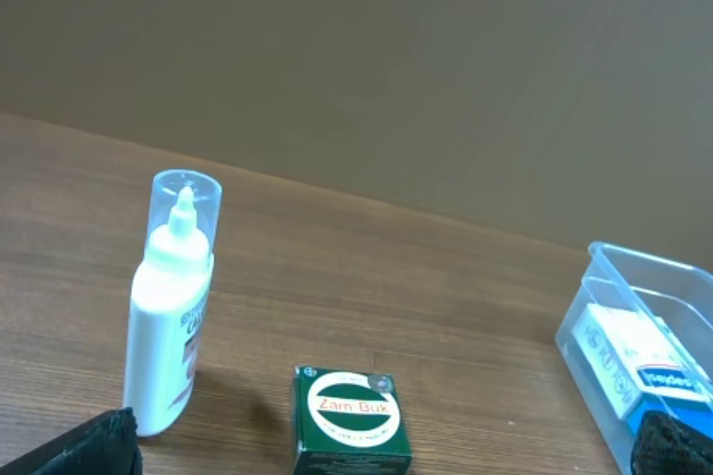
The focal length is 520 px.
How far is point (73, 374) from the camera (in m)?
0.29
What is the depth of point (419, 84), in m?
0.57
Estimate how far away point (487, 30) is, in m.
0.54
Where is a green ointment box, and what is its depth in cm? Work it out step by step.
Position in the image: (350, 437)
Edges: (293, 422), (403, 422)
Apparent span = 403 - 293 = 110 px
Real span ≈ 6.3 cm
Distance = focal length * real span / apparent span = 520 * 6.3 / 110 = 29.8 cm
